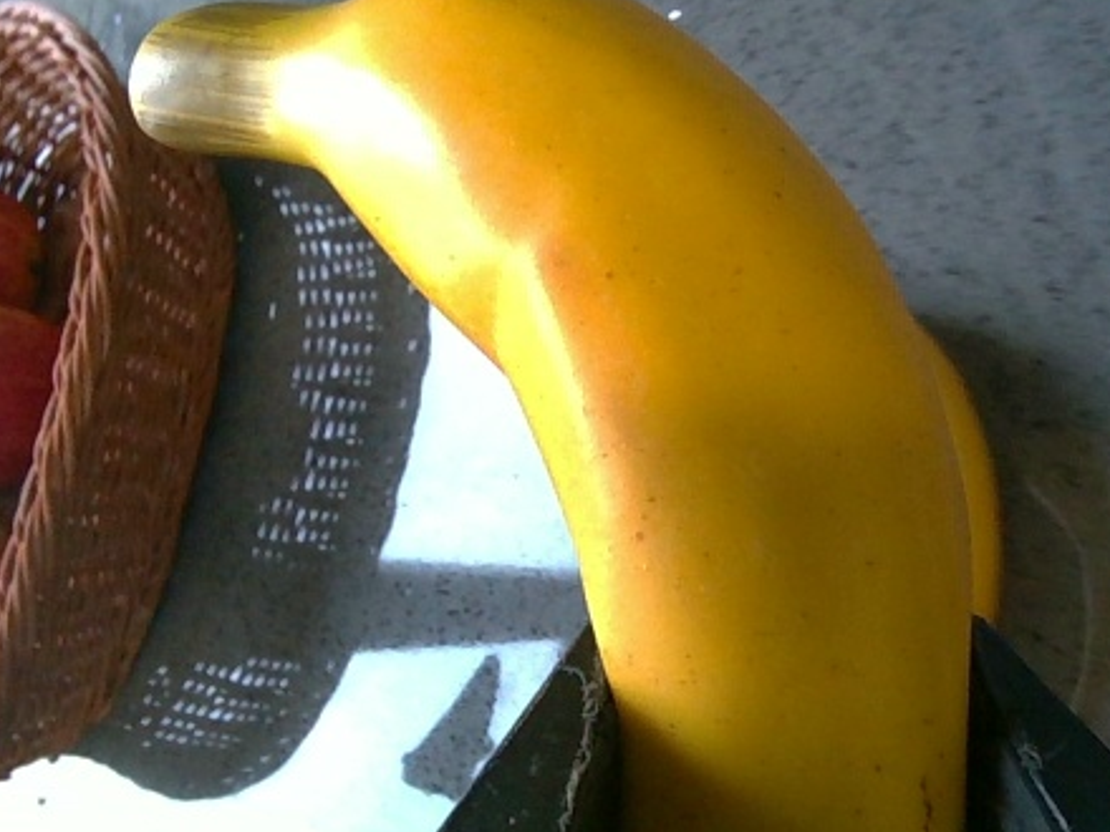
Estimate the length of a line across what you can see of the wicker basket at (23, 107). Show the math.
Real span ≈ 27.6 cm
Edge pixels: (65, 18), (65, 750)
Span in pixels = 750 - 18 = 732 px
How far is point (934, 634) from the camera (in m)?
0.079
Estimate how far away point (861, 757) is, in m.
0.076
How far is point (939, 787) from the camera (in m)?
0.080
